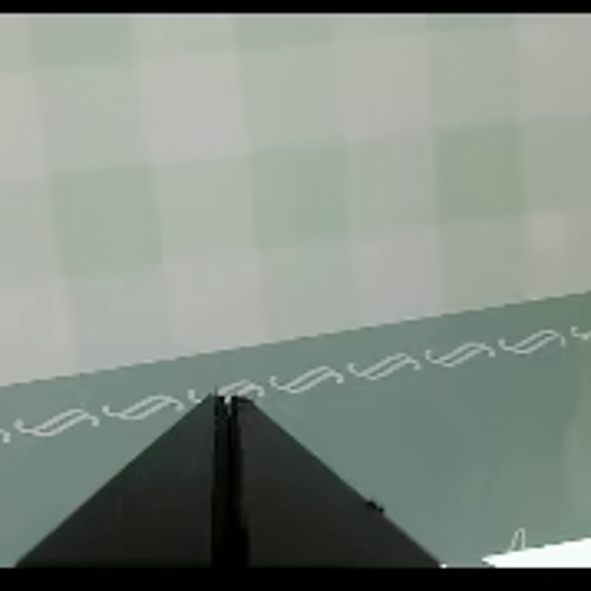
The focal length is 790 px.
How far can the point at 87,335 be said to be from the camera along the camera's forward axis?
1.017 ft

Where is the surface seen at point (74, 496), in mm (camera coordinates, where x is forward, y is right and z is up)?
(318, -90, -82)

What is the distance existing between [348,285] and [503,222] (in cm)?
7.3

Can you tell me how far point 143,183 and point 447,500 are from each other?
19.4 cm

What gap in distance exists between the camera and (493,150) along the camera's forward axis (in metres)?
0.340

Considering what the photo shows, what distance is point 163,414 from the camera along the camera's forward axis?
32.2cm

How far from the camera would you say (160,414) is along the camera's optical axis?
322 millimetres

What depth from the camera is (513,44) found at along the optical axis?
1.096 feet

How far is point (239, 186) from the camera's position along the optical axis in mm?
315

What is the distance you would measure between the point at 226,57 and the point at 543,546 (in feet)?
0.858

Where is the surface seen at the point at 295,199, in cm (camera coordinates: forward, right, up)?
(32.2, 0.0, 3.9)

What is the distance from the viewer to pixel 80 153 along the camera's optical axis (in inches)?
11.73

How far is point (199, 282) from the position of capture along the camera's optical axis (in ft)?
1.041

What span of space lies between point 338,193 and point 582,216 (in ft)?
0.367

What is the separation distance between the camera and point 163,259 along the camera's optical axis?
31.2 centimetres

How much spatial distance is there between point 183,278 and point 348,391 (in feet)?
0.284

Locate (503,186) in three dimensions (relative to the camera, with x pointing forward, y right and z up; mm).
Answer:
(344, 88, 46)

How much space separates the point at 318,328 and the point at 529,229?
102 millimetres
